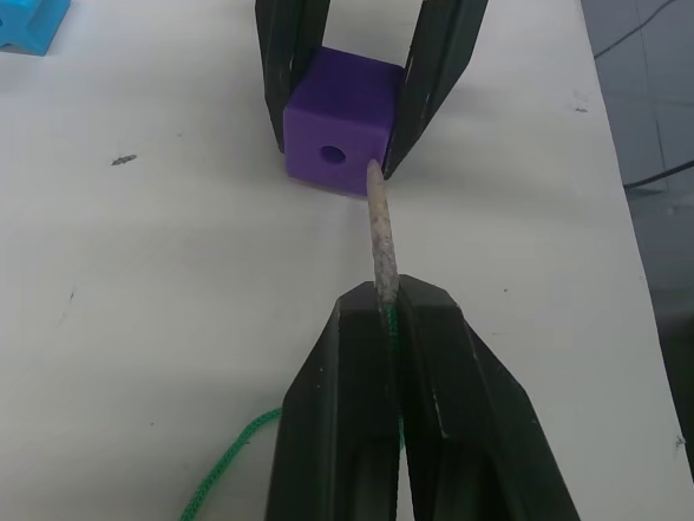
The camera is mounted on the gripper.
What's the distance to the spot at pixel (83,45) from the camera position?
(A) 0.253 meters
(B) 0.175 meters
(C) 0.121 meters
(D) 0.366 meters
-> B
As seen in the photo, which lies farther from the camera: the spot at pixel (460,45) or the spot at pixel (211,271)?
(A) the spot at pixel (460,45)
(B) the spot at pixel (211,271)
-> B
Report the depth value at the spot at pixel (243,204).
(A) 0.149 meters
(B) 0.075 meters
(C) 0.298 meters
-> A
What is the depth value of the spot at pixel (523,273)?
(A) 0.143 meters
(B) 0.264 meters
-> A
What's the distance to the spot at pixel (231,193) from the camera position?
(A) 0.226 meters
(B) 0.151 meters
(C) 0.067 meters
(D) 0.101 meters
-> B
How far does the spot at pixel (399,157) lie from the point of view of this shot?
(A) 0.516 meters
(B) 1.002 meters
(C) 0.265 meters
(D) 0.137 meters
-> D
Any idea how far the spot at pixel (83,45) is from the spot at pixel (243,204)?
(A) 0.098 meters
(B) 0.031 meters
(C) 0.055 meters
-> A
